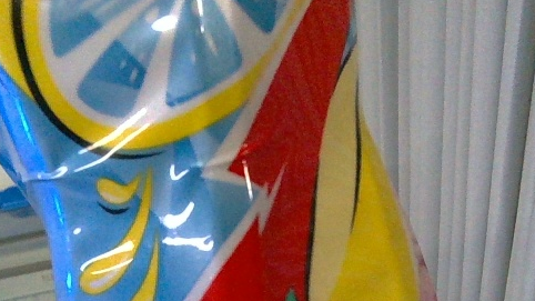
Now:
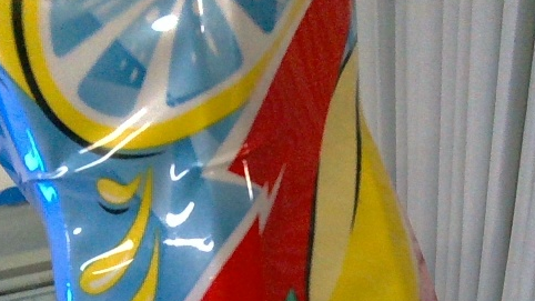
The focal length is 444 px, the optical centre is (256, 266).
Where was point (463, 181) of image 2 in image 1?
[466, 182]
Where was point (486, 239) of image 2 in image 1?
[489, 240]
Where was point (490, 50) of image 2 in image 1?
[493, 50]
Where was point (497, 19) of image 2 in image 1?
[501, 19]
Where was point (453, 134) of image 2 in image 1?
[456, 135]
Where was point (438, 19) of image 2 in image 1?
[442, 18]
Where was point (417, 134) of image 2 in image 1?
[420, 134]
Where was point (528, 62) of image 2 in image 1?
[532, 63]
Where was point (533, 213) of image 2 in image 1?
out of view
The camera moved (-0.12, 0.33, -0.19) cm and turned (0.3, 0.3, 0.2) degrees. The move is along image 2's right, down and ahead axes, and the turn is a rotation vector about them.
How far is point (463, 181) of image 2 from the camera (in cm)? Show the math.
In image 1: (466, 182)
Lens distortion: small
With the camera's turn undone = (466, 182) rotated by (-0.3, -0.3, -0.2) degrees = (463, 184)
Parallax in y = 184 − 181 = 3 px, too small to triangulate
Estimated depth ≈ 45.9 cm
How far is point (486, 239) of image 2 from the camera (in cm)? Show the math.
In image 1: (489, 240)
Lens distortion: small
With the camera's turn undone = (489, 240) rotated by (-0.3, -0.3, -0.2) degrees = (486, 242)
Parallax in y = 242 − 239 = 3 px, too small to triangulate
Estimated depth ≈ 44.3 cm
